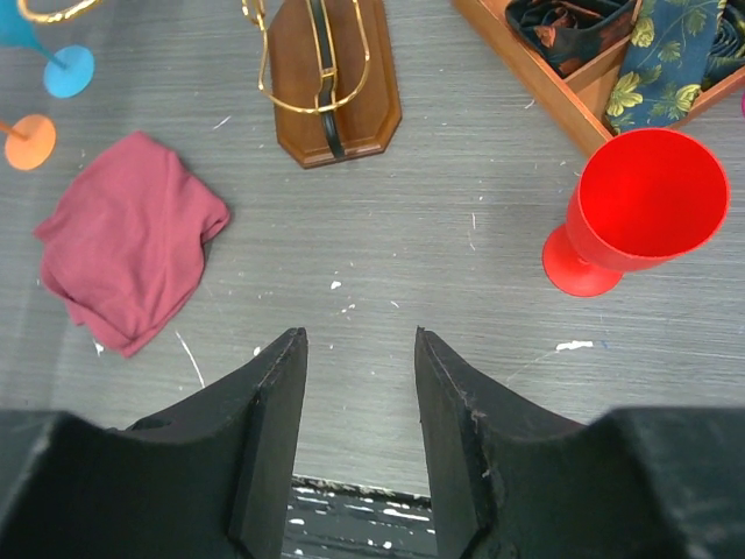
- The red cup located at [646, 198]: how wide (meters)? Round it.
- Roughly 0.08 m.
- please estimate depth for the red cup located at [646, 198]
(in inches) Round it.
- The red cup located at [646, 198] sits about 13 in away.
